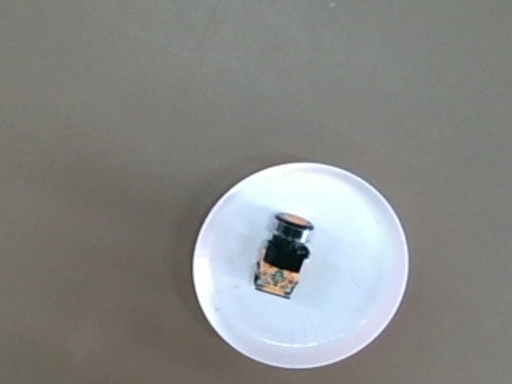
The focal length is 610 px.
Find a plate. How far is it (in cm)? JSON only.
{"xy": [345, 301], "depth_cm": 54.8}
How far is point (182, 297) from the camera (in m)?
0.562
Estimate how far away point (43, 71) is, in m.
0.518
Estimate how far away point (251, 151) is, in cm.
52.4
